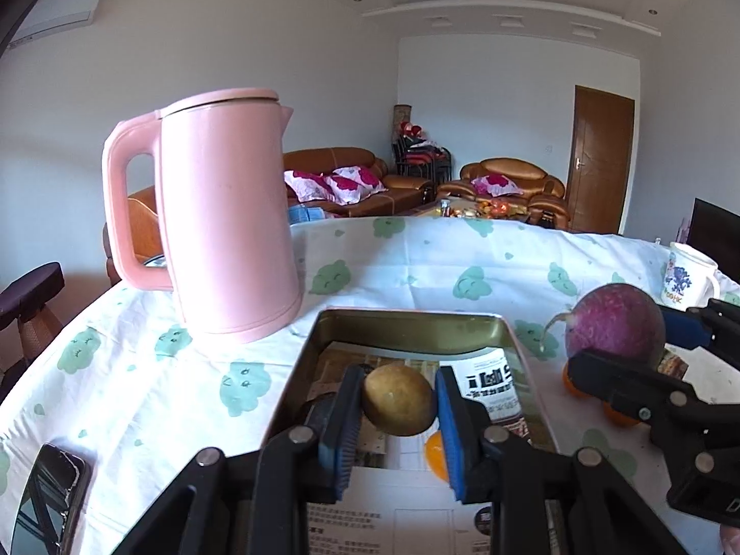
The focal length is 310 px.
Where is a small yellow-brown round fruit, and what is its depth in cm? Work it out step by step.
Pixel: (398, 398)
Edge pixels: (383, 365), (412, 435)
Apparent size = √((412 - 383)² + (435 - 365)²) = 76 px
True size ≈ 2.7 cm
Depth = focal length · true size / apparent size = 310 · 2.7 / 76 = 11.0 cm
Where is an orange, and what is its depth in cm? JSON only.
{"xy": [432, 457], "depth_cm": 15.0}
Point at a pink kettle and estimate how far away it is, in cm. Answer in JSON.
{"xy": [230, 271], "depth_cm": 24.4}
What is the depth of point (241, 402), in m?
0.202
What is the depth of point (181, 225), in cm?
21.2
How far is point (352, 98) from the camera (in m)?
3.241
